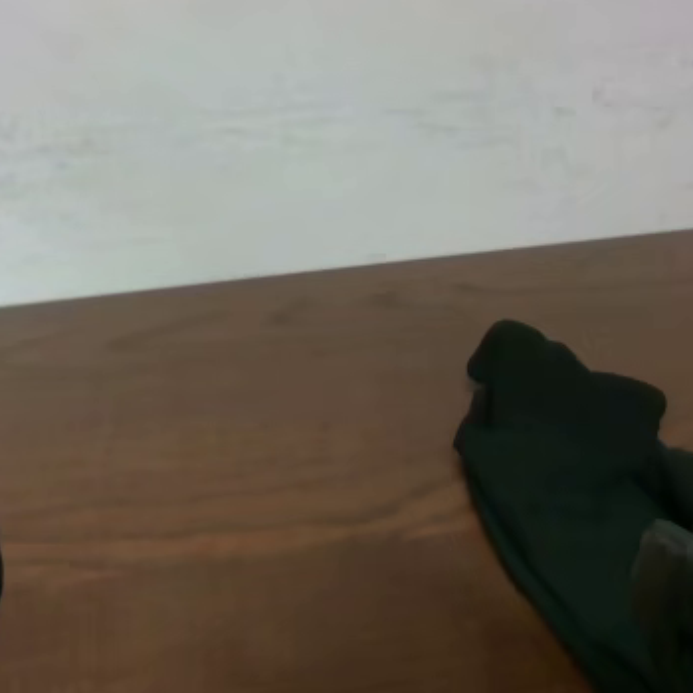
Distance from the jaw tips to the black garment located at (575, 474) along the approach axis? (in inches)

7.1

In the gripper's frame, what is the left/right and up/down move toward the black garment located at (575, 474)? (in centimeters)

12.3 to the right / 11.8 down

